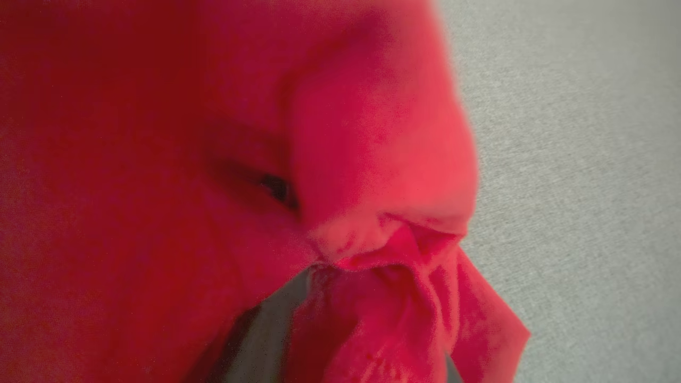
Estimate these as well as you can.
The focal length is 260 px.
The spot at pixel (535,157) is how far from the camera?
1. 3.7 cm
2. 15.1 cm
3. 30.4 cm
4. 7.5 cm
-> 2
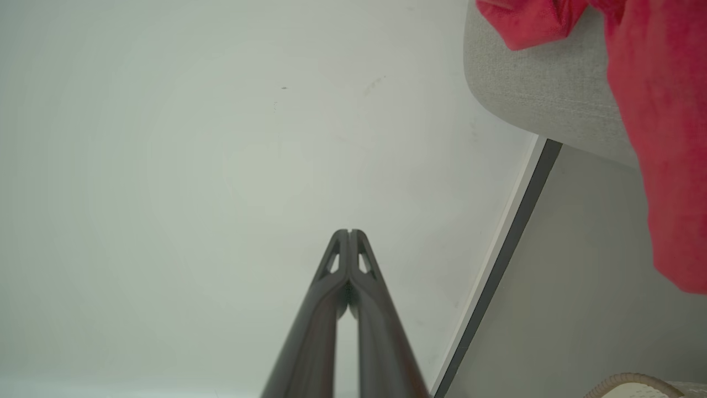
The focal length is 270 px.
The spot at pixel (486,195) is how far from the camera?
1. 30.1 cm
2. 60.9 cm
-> 2
